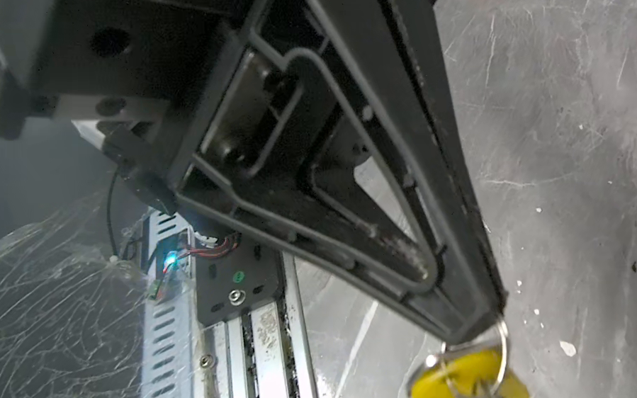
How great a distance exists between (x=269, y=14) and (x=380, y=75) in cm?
2.5

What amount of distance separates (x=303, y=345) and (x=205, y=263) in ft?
0.397

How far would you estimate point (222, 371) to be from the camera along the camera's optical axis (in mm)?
440

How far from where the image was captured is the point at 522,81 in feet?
1.600

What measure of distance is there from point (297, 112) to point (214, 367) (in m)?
0.359

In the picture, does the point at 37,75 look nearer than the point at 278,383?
Yes

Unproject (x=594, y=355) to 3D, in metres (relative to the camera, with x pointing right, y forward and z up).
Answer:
(0.203, 0.323, -0.113)

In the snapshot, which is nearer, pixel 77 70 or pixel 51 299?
pixel 77 70

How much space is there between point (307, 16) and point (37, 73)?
5.1cm

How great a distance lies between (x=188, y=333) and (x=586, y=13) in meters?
0.525

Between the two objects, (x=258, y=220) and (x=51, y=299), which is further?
(x=51, y=299)

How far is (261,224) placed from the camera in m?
0.130

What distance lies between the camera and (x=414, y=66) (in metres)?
0.109

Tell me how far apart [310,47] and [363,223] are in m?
0.043

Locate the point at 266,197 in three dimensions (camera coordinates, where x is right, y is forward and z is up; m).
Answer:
(-0.011, 0.130, 0.001)

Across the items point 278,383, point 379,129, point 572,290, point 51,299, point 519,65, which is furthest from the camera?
point 51,299

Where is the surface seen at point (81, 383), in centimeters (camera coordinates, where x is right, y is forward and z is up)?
(-17.2, 48.0, -13.4)

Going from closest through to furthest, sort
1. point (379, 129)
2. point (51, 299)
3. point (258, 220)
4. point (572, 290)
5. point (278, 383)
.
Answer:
1. point (379, 129)
2. point (258, 220)
3. point (572, 290)
4. point (278, 383)
5. point (51, 299)

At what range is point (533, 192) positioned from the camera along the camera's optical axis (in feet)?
1.353

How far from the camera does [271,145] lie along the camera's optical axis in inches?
5.01

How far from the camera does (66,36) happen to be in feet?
0.367

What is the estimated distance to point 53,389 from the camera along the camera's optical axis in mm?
487

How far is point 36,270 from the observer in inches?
22.46
